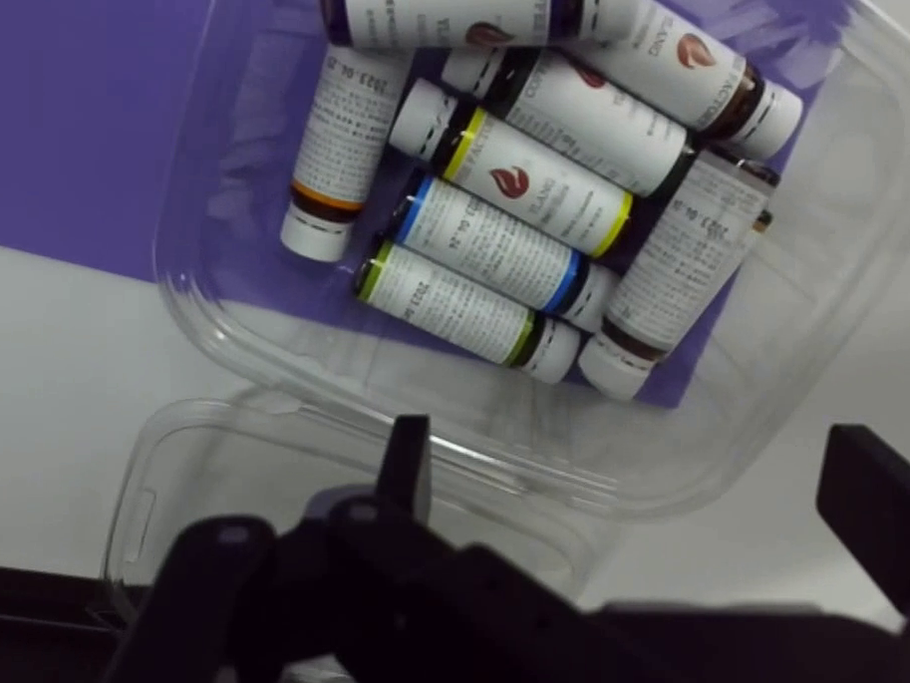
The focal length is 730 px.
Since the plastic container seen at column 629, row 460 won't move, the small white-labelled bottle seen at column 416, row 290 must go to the right in the image to meet it.
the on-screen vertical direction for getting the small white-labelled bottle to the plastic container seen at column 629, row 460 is down
